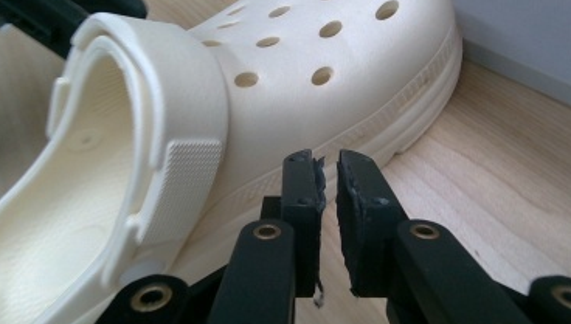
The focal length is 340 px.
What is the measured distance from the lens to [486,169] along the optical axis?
0.494 feet

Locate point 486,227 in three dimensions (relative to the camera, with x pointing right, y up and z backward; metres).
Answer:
(0.086, -0.028, -0.141)

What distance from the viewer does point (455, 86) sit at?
17.2cm

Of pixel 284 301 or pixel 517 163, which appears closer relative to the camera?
pixel 284 301

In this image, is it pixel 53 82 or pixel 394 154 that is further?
pixel 53 82

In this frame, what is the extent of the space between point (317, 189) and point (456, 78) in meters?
0.116

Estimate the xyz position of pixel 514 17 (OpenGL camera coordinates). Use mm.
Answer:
(119, 75, -169)

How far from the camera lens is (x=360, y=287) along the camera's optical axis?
0.257ft

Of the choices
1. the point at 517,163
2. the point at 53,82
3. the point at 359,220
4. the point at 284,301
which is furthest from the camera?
the point at 53,82

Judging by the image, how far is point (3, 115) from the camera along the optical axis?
0.282 m

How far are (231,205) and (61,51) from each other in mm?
105

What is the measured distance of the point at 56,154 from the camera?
15.3cm

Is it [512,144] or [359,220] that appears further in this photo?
[512,144]

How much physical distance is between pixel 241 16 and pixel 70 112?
8.2 cm

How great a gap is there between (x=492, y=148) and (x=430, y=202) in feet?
0.129

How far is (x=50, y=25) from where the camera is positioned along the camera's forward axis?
0.470 feet

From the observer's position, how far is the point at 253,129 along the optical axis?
11.2cm

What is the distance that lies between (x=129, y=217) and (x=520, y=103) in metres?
0.176

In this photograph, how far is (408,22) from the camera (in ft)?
0.404

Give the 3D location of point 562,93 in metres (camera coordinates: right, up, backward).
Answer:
(0.128, 0.032, -0.150)

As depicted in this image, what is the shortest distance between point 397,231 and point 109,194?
0.464ft

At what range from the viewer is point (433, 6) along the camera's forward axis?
0.127m

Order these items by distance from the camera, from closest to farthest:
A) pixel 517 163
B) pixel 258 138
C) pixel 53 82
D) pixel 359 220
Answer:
pixel 359 220
pixel 258 138
pixel 517 163
pixel 53 82
